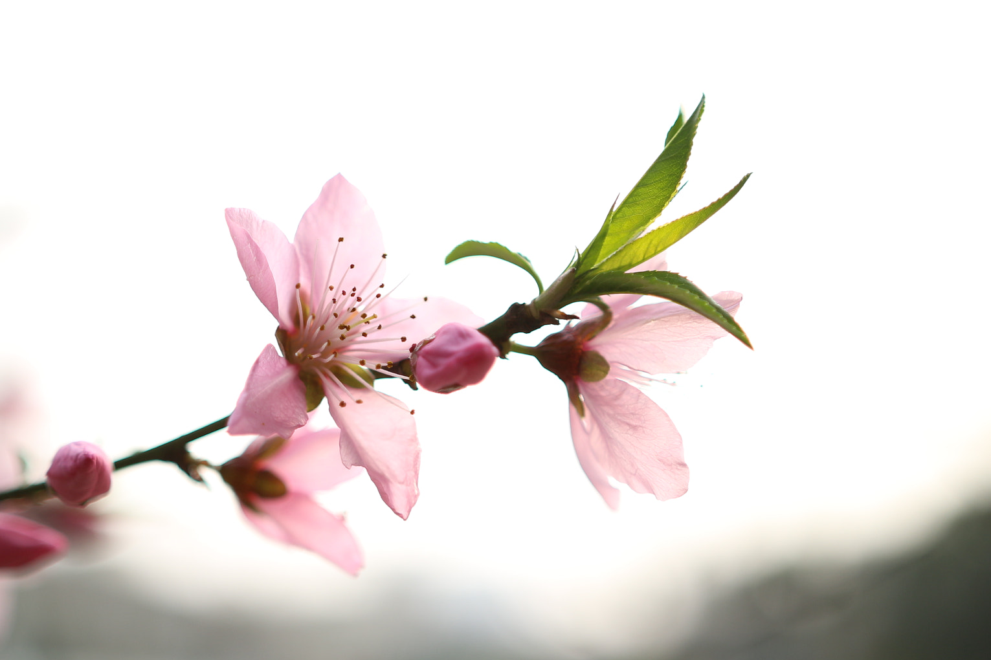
Out of the pink blossom seen at (335,336) and the pink flower petal seen at (661,335), which has the greater longest dimension?
The pink blossom
Order the pink blossom seen at (335,336) and the small green leaflet seen at (660,290) by distance to the camera: which is closest?
The small green leaflet
So how far away from us is the blurred green leaf seen at (646,195) in this picture? In inches, please.
4.3 in
Sanity check: how long is the blurred green leaf seen at (646,195) really? In inches, please.
0.9 in
Tell me how far into the scene the pink flower petal seen at (661,335) sits, measured from the camera. In inches, please.
4.7 in
